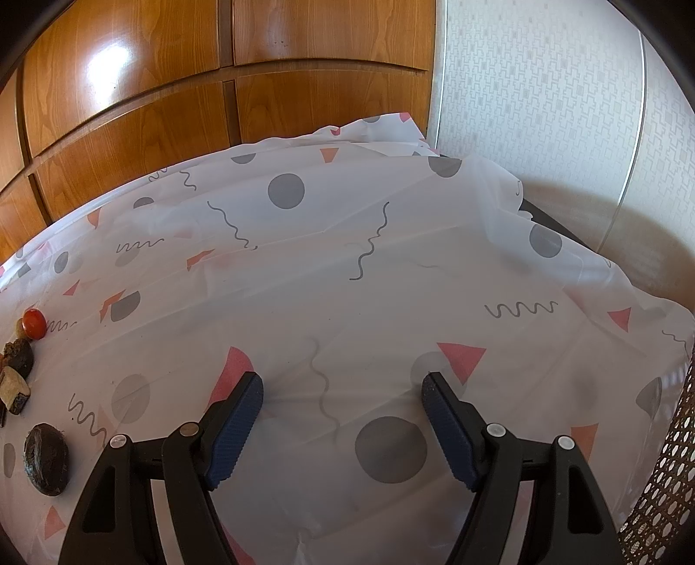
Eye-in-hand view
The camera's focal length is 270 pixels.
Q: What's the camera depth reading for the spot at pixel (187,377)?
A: ~11.9 centimeters
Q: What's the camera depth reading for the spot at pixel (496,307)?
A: ~15.1 centimeters
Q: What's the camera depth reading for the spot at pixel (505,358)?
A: ~12.5 centimeters
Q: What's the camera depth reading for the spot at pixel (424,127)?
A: ~46.1 centimeters
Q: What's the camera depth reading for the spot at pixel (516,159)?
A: ~32.8 centimeters
